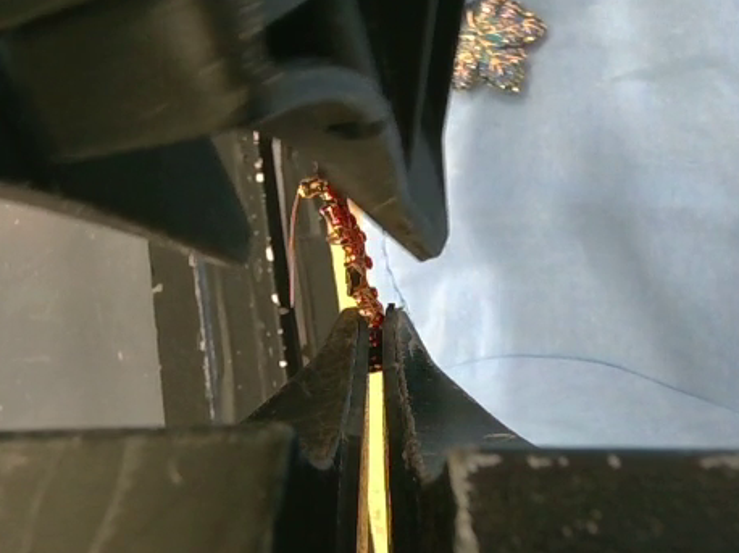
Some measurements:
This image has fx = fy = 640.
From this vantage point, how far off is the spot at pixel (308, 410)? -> 8.8 centimeters
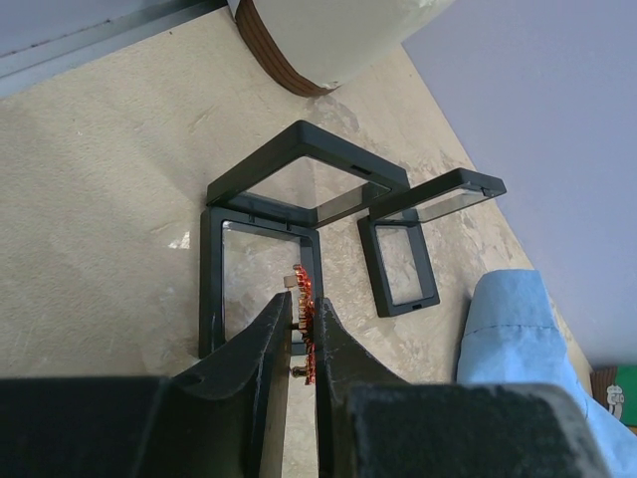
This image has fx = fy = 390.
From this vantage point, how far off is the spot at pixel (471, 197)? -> 25.6 centimeters
